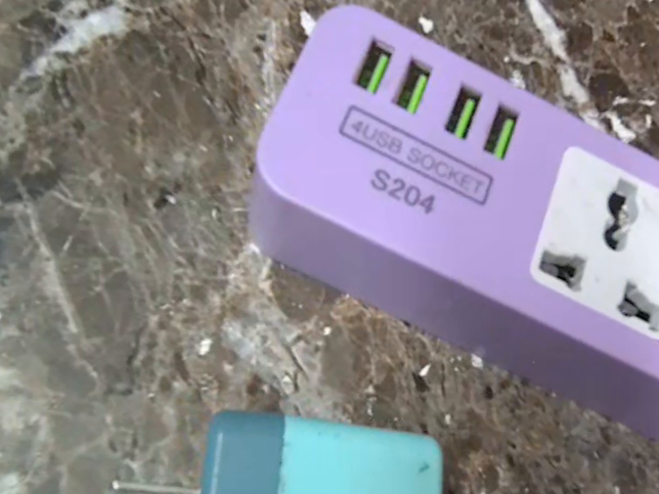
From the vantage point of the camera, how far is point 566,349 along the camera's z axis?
0.142 m

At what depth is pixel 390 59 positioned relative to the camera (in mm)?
155

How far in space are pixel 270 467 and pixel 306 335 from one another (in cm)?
4.0

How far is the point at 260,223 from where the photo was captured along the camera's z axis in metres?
0.154

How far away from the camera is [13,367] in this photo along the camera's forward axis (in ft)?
0.488

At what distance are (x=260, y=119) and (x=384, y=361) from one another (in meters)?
0.065

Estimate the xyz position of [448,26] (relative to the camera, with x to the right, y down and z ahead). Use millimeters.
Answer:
(35, -58, 199)

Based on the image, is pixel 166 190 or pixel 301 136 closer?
pixel 301 136

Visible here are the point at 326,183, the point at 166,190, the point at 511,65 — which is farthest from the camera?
the point at 511,65

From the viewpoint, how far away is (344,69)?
5.93 inches

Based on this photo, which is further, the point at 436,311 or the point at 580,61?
the point at 580,61

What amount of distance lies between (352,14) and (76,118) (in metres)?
0.069

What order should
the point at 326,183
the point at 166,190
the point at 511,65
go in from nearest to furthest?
the point at 326,183 < the point at 166,190 < the point at 511,65

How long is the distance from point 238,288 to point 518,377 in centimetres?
7.0

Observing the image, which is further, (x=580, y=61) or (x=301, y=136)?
(x=580, y=61)

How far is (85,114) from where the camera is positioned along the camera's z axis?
17.3 cm

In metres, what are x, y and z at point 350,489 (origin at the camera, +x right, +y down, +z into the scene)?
(0.005, 0.043, 0.125)

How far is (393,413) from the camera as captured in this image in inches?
6.14

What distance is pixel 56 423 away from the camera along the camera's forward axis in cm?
14.6

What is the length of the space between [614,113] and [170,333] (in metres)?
0.137

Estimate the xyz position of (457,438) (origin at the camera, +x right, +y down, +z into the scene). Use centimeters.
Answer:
(3.1, 4.2, 15.6)

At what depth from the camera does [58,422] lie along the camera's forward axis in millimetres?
146

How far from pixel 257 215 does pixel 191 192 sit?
0.023m
